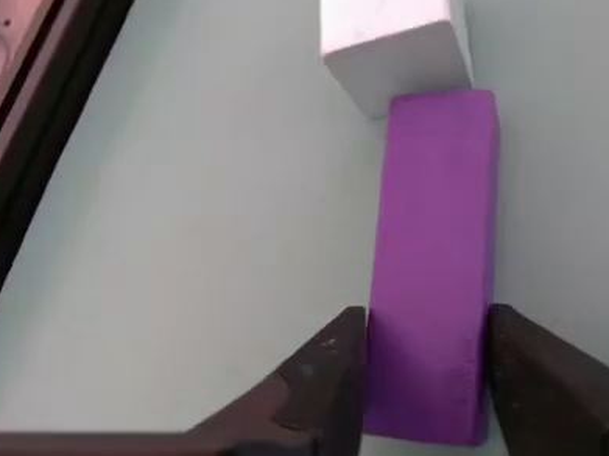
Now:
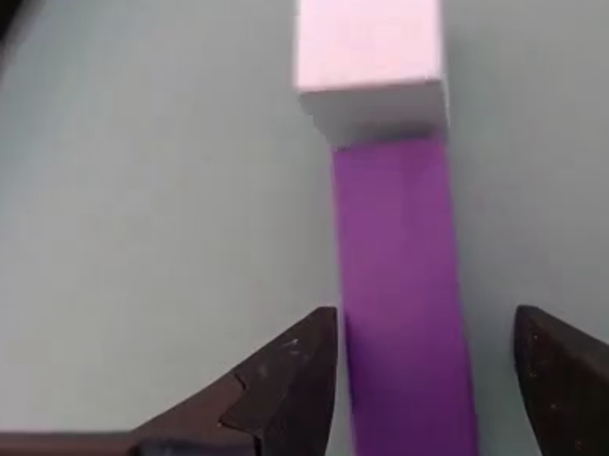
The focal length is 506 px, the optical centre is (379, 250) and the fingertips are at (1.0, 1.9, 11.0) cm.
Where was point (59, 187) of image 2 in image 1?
[137, 183]
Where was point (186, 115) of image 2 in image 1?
[241, 109]
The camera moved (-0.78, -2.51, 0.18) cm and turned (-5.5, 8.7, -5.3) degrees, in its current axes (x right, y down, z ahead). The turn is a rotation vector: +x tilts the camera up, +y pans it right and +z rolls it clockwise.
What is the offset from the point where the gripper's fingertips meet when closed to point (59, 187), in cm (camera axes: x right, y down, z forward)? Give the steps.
Match in image 1: (137, 183)
Lens distortion: small
With the camera's turn undone = (137, 183) rotated by (5.5, -8.7, 5.3) degrees = (39, 96)
Shift in y = 96 - 187 = -91 px
Pixels from centre = 96 - 250 = -154 px
Depth = (focal length * move down - pixels from centre * move ahead) / shift = (506 * (-2.51) - (-154) * 0.18) / (-91) = (-1270.06 - (-27.72)) / (-91) = -1242.34 / (-91) = 13.7 cm
Right of the camera = (x - centre x) * depth / focal length = (59 - 379) * 13.7 / 506 = -8.7 cm
Down from the camera = (y - centre y) * depth / focal length = (187 - 250) * 13.7 / 506 = -1.7 cm
Offset = (right, down, depth) - fingertips = (-8.7, -1.7, 13.7) - (1.0, 1.9, 11.0) = (-9.7, -3.6, 2.7) cm
Between the fingers? no
